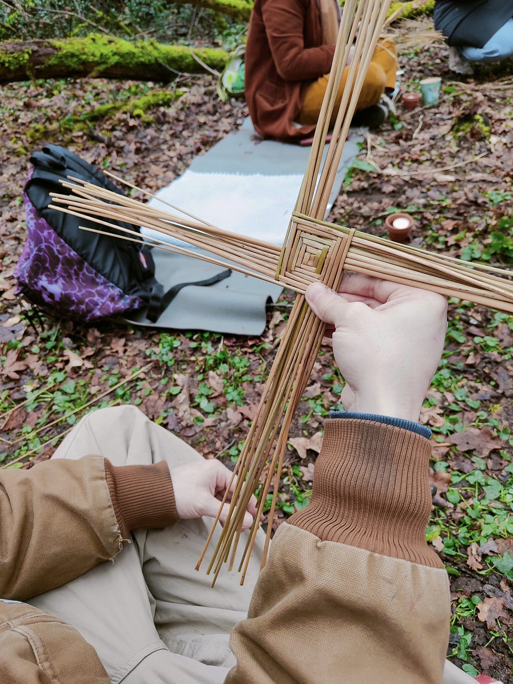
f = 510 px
The black backpack: how wide (m)?
=> 0.268 metres
Work out how far the black backpack is from the camera's viewpoint. [m]
=> 1.102 metres
